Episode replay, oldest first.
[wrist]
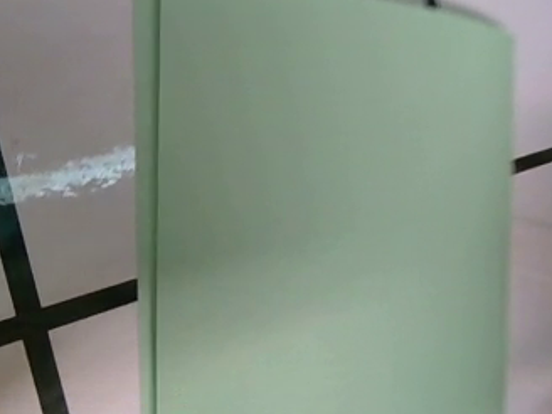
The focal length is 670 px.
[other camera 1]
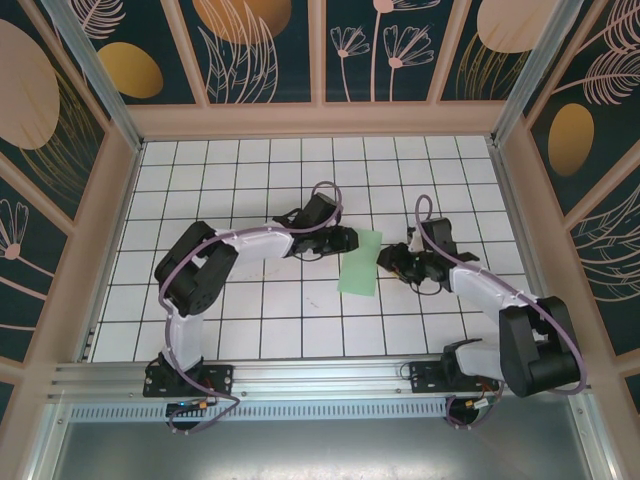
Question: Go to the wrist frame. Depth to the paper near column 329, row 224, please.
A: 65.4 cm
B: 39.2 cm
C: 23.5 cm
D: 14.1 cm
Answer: D: 14.1 cm

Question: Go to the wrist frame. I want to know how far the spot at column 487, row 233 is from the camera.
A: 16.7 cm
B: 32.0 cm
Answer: A: 16.7 cm

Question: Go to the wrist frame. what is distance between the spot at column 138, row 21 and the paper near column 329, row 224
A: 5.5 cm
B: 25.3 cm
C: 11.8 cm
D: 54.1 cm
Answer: A: 5.5 cm

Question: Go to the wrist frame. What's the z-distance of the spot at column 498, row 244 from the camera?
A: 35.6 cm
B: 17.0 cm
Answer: B: 17.0 cm

